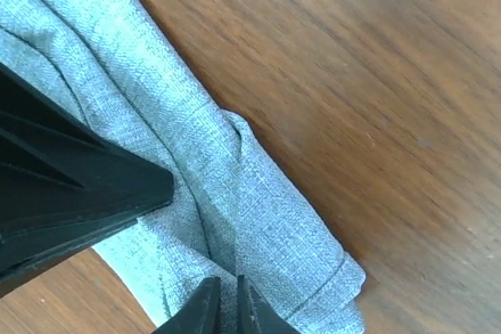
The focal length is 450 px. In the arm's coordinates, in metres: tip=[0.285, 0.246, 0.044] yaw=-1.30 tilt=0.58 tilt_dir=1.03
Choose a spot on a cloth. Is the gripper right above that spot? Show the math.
Cloth: at (56, 14)
Spot straight below the gripper: (227, 286)
Offset right in the picture ~ -0.082 m
Offset up in the picture ~ 0.082 m
Picture right, in the arm's axes = (cos(yaw), sin(yaw)) = (cos(-1.30), sin(-1.30)) = (0.267, -0.964)
Picture up, in the arm's axes = (-sin(yaw), cos(yaw)) = (0.964, 0.267)
Move = offset right * picture right + offset up * picture up = -0.082 * (0.267, -0.964) + 0.082 * (0.964, 0.267) = (0.057, 0.101) m
Target = tip + move = (0.285, 0.246) + (0.057, 0.101) = (0.342, 0.347) m
Length of the move = sqrt(0.057**2 + 0.101**2) = 0.116 m
Lined up (within 0.02 m)? 0.116 >= 0.02, so no
